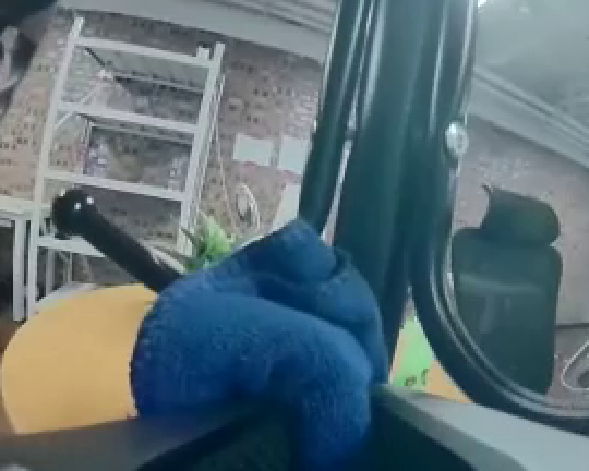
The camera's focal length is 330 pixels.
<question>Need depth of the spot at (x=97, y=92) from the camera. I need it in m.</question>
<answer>1.90</answer>
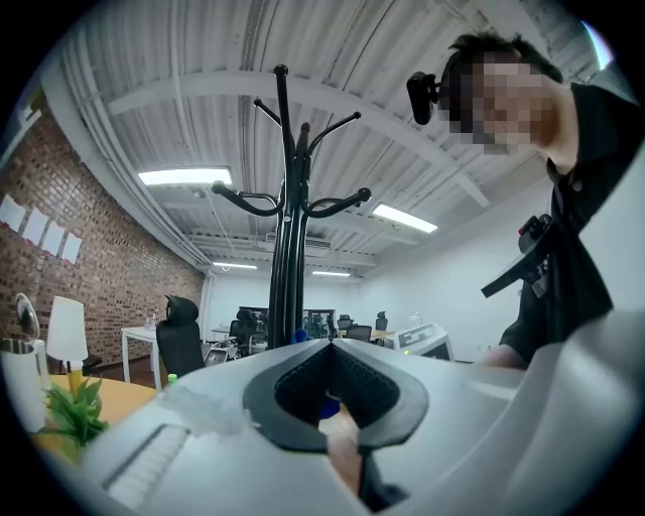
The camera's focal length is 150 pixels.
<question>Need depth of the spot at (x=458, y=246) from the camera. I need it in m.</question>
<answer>2.40</answer>
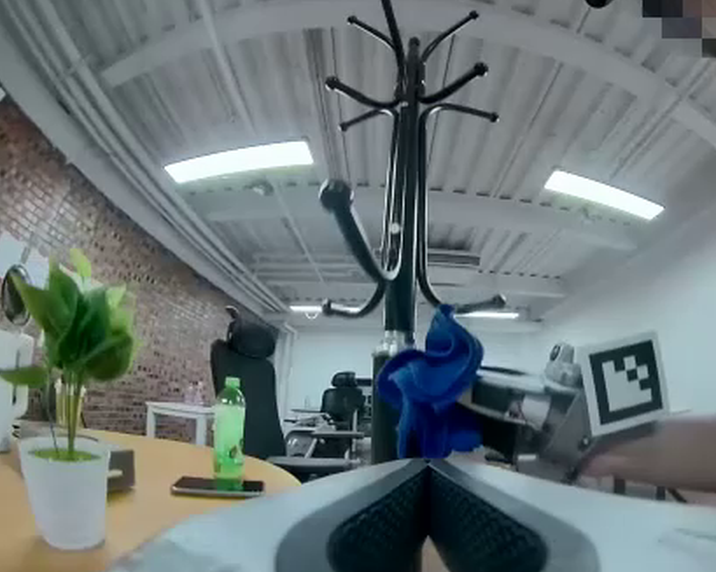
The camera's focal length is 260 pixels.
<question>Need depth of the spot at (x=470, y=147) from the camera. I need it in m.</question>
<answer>2.06</answer>
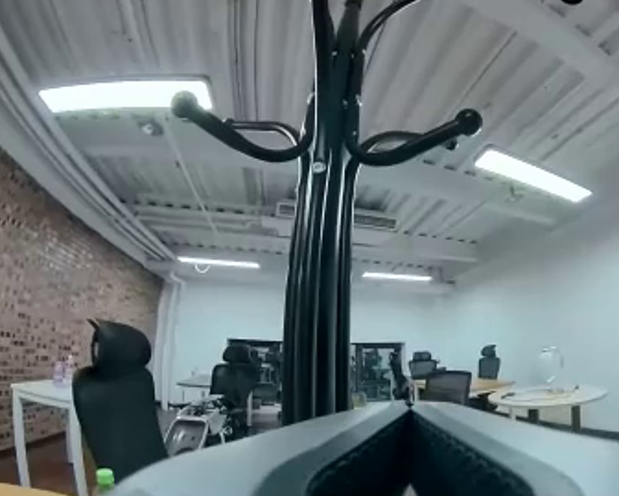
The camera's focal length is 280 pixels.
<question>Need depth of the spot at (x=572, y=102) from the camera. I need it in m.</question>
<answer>1.39</answer>
